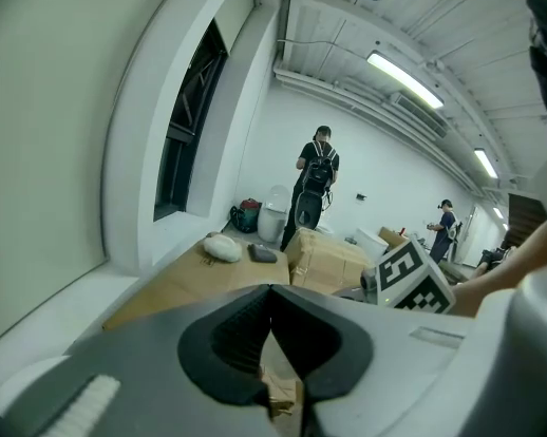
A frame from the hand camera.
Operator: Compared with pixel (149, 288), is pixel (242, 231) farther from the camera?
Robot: Yes
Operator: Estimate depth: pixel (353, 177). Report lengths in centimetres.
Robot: 273.4
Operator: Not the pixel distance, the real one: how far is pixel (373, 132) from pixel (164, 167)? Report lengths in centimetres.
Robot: 335.5
